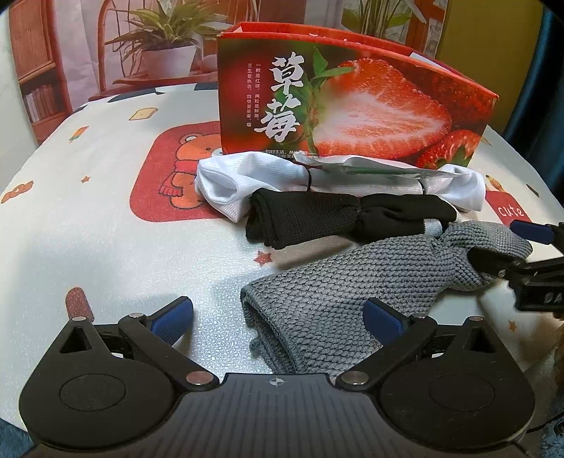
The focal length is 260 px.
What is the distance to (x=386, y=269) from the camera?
14.7 cm

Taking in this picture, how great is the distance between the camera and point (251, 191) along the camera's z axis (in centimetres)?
18.8

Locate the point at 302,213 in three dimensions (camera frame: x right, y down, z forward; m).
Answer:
(0.017, -0.014, 0.174)

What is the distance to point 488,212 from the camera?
23.8cm

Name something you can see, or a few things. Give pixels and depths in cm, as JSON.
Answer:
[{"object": "grey knitted cloth", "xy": [356, 281], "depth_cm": 14.2}, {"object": "red strawberry box", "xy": [353, 112], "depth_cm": 22.0}, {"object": "white printed cover", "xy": [88, 229], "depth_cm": 18.6}]

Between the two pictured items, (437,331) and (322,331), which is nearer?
(437,331)

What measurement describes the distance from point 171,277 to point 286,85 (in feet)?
0.590

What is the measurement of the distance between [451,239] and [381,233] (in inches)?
2.38

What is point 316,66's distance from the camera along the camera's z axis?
18.6cm

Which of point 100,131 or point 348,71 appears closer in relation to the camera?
point 348,71

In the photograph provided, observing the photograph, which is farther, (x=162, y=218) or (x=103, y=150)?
(x=103, y=150)

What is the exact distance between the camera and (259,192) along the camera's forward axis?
7.47 inches

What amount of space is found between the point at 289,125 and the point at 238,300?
164 mm

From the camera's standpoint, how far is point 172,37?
0.457 meters

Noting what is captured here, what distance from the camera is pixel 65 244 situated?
17.4 centimetres

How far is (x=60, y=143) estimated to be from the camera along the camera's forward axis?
0.287 metres

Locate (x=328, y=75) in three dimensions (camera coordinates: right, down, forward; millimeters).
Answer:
(44, -136, 192)

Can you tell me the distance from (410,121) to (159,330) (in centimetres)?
27.0
